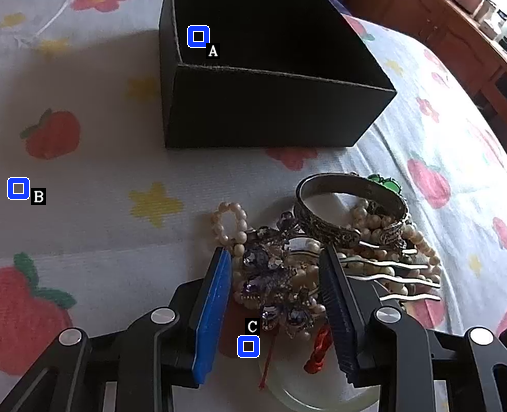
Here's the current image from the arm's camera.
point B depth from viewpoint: 0.128 metres.
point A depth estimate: 0.215 metres.
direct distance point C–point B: 0.134 metres.
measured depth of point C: 0.131 metres.
